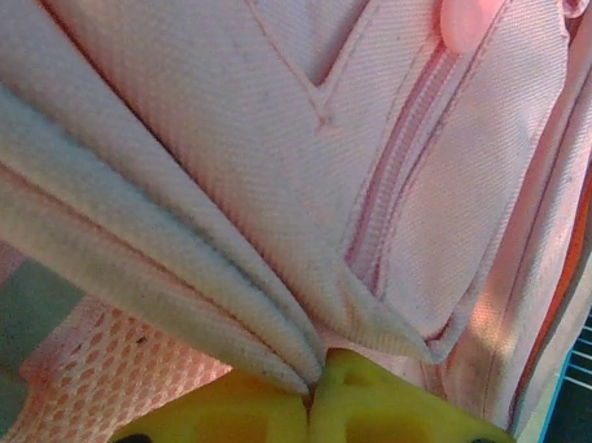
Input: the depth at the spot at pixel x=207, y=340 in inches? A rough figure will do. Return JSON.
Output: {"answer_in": 3}
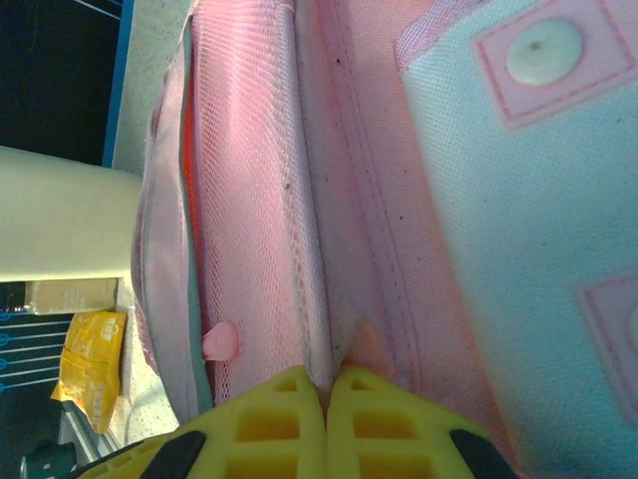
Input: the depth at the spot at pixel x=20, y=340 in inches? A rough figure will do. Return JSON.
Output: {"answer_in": 22}
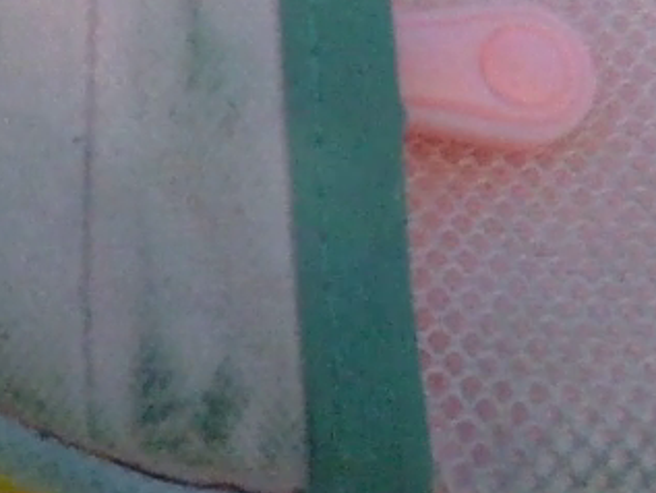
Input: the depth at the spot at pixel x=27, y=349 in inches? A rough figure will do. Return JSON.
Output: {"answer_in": 3}
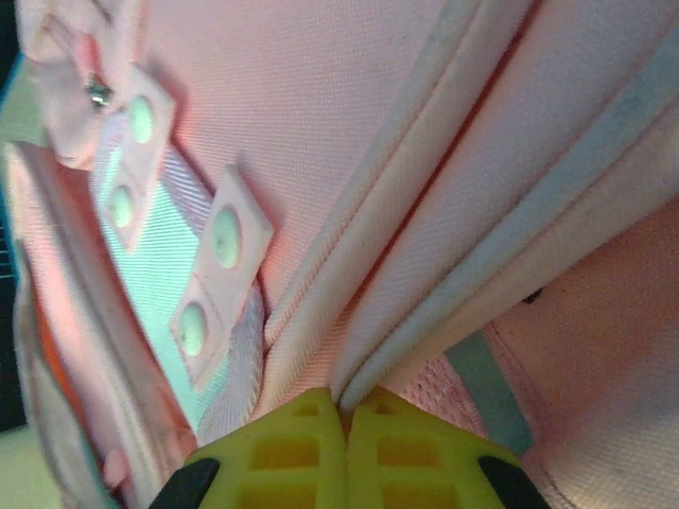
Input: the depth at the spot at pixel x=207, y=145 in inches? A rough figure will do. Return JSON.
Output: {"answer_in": 5}
